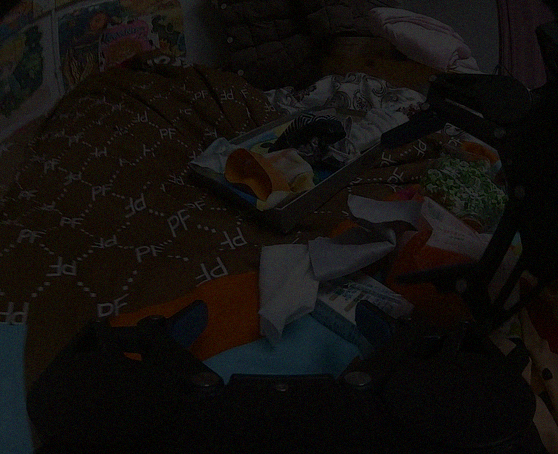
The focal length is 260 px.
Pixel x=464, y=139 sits 375 millimeters from the camera.
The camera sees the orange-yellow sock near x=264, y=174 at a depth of 339 millimeters.
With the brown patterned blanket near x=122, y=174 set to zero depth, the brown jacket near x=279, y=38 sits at 318 millimeters.
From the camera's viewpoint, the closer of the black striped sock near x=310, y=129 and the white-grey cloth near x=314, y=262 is the white-grey cloth.
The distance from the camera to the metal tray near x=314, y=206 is 328 millimeters.
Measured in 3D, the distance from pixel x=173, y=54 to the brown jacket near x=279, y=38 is 476 millimeters.
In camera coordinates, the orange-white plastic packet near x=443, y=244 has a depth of 206 millimeters.
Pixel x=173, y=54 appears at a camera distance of 803 millimeters.
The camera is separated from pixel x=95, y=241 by 252 millimeters.
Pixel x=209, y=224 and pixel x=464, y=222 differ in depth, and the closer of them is pixel x=464, y=222.
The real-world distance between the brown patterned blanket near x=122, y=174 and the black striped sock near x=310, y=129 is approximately 295 millimeters.
